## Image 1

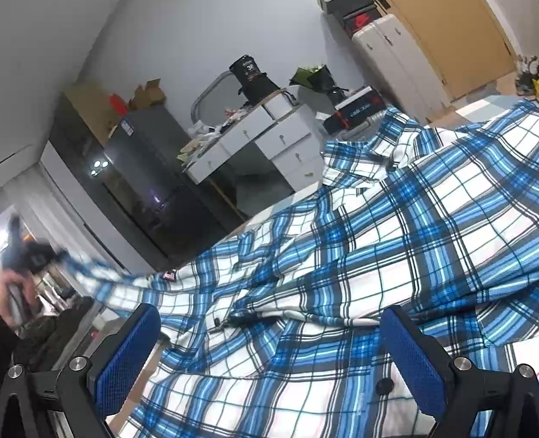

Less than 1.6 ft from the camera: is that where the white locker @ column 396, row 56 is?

No

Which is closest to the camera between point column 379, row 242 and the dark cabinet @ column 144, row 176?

Point column 379, row 242

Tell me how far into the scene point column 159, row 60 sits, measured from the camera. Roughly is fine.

6 ft

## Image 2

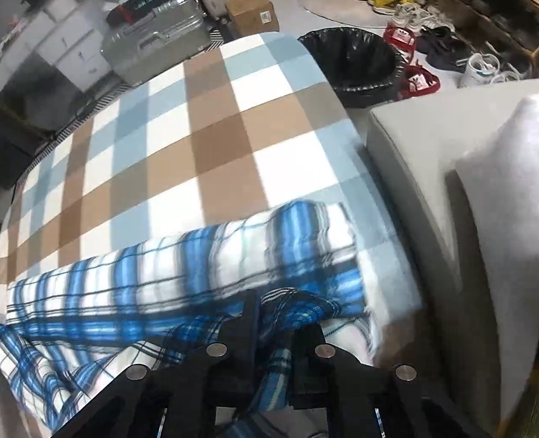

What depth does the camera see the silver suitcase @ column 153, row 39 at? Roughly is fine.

3 ft

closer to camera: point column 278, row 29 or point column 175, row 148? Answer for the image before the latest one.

Point column 278, row 29

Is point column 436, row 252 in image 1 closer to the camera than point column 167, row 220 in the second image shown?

Yes

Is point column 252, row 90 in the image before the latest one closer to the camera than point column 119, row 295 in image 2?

No

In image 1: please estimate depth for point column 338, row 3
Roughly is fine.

3 ft

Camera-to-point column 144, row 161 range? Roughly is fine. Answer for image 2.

1 ft

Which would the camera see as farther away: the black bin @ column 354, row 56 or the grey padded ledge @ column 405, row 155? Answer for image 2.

The black bin

